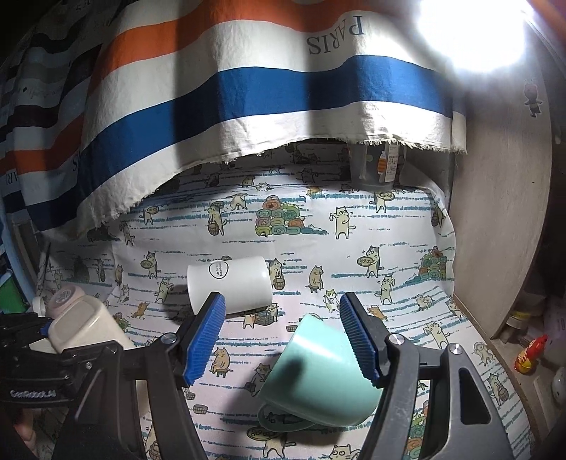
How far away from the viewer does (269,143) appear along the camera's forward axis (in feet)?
0.82

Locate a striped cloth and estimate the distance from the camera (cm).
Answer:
(247, 99), 20.8 cm

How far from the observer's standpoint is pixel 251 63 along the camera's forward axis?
0.19m

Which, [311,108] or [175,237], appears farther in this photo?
[175,237]

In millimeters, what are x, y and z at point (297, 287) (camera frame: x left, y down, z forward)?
(-24, 78, 346)

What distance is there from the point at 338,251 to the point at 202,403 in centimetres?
28.5

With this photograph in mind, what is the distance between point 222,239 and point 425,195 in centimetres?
34.9

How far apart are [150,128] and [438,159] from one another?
46.1 cm

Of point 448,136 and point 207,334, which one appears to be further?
point 448,136

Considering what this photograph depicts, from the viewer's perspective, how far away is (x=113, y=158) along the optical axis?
0.636ft

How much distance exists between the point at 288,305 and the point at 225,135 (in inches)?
9.78

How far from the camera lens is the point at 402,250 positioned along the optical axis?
33.0cm

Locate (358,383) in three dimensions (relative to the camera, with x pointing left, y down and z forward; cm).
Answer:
(-5.6, 10.6, 12.7)

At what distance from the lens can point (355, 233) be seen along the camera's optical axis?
32.7 cm

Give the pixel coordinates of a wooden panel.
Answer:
[502, 212]

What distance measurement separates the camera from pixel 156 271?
0.35 m

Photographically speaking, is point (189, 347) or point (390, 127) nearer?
point (189, 347)

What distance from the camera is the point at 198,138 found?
248 mm

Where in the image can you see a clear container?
(376, 166)

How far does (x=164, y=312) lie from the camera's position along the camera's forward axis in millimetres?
304
